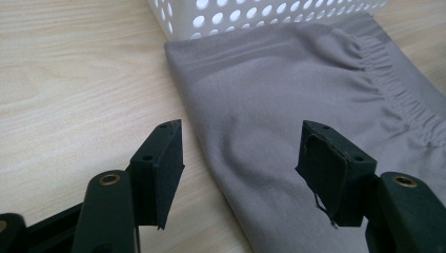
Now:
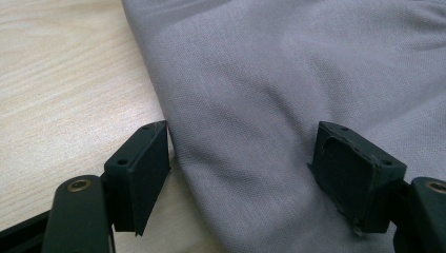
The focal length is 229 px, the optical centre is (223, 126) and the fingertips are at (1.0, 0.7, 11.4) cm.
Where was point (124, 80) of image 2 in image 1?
[164, 106]
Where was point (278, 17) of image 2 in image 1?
[273, 73]
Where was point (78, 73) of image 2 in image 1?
[129, 97]
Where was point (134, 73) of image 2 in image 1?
[170, 101]
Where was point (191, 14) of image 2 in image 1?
[219, 68]
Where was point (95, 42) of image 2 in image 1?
[140, 75]
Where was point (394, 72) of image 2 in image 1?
[342, 114]
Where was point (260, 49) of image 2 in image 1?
[262, 92]
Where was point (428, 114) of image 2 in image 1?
[361, 142]
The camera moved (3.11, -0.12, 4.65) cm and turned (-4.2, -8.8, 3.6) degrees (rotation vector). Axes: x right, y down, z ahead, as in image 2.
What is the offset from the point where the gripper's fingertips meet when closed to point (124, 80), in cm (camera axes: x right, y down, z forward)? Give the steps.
Match in image 1: (164, 106)
Lens distortion: small
Corrected for the turn = (164, 106) rotated by (4.2, 8.8, -3.6) degrees = (198, 92)
Disparity in x = 198 − 124 = 74 px
Pixels from centre = 198 − 223 = -25 px
Depth = (focal length × move right − pixels from centre × move ahead) / disparity = (229 × 3.11 − (-25) × 4.65) / 74 = (712.19 − (-116.25)) / 74 = 828.44 / 74 = 11.2 cm
Right of the camera = (x − centre x) × depth / focal length = (124 − 223) × 11.2 / 229 = -4.8 cm
Down from the camera = (y − centre y) × depth / focal length = (80 − 126) × 11.2 / 229 = -2.2 cm
Offset = (right, down, depth) − fingertips = (-4.8, -2.2, 11.2) − (1.0, 0.7, 11.4) = (-5.8, -2.9, -0.2) cm
Between the fingers? no
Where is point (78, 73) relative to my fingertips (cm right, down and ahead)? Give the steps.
Match in image 1: (129, 97)
Lens distortion: small
Corrected for the turn = (129, 97) rotated by (4.2, 8.8, -3.6) degrees = (165, 86)
Disparity in x = 165 − 78 = 87 px
Pixels from centre = 165 − 223 = -58 px
Depth = (focal length × move right − pixels from centre × move ahead) / disparity = (229 × 3.11 − (-58) × 4.65) / 87 = (712.19 − (-269.7)) / 87 = 981.89 / 87 = 11.3 cm
Right of the camera = (x − centre x) × depth / focal length = (78 − 223) × 11.3 / 229 = -7.2 cm
Down from the camera = (y − centre y) × depth / focal length = (73 − 126) × 11.3 / 229 = -2.6 cm
Offset = (right, down, depth) − fingertips = (-7.2, -2.6, 11.3) − (1.0, 0.7, 11.4) = (-8.2, -3.3, -0.1) cm
Between the fingers? no
